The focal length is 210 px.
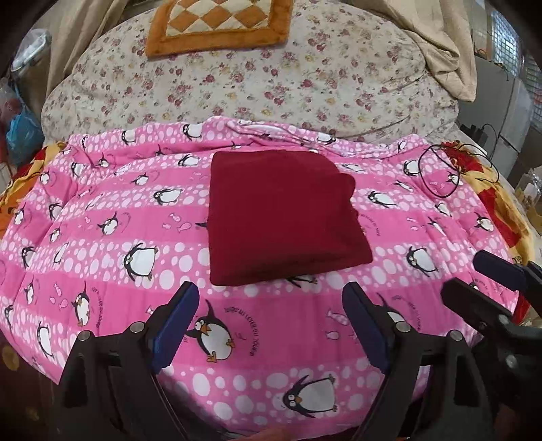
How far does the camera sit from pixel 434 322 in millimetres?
177

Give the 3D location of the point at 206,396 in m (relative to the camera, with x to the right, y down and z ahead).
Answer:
(-0.061, 0.158, 0.140)

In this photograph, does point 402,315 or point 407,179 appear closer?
point 402,315

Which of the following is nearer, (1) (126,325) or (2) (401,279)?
(1) (126,325)

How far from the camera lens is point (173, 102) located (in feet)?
1.402

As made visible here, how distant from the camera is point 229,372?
6.10 inches

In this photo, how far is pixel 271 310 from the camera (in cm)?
19.4

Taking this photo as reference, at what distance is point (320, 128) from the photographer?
45.8 centimetres

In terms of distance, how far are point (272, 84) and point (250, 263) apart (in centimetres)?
47.0

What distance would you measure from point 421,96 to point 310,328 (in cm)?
76.5

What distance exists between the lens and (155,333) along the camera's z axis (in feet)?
0.214

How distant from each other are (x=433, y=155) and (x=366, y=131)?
20.3cm

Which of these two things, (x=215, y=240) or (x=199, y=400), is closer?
(x=199, y=400)

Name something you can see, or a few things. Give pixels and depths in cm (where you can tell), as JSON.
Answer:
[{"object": "orange checkered cushion", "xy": [220, 24]}, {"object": "dark red garment", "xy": [280, 213]}, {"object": "floral quilt", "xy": [271, 84], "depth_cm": 45.0}, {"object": "pink penguin blanket", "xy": [101, 244], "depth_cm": 23.3}]

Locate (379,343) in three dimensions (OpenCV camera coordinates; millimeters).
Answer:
(43, 46, 65)

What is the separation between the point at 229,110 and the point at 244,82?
0.312 ft

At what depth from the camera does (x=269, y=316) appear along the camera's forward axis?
191 mm

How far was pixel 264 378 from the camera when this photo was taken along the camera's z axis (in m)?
0.153
